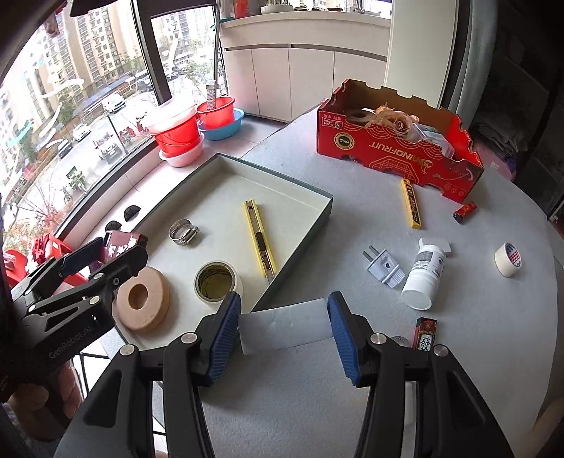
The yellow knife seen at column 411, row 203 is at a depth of 11.2 inches.
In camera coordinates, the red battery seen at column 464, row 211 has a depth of 10.6 inches.
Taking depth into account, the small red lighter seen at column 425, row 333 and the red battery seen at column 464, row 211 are 9.0 inches apart.
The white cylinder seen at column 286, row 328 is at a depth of 4.2 inches.
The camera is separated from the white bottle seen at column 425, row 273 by 7.7 inches.
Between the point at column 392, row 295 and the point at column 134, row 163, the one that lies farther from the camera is the point at column 134, row 163.
